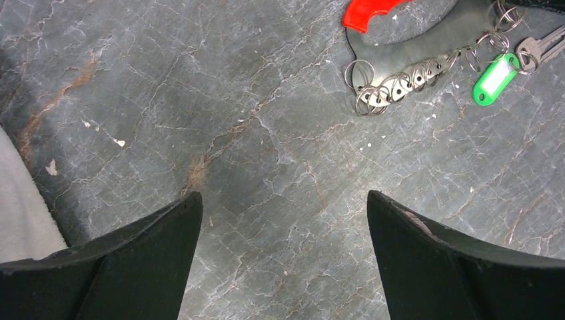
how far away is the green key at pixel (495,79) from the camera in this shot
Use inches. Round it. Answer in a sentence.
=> Seen from the camera, the green key at pixel (495,79) lies at a depth of 9 in.
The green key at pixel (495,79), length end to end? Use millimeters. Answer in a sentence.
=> In real life, the green key at pixel (495,79) is about 51 mm long.
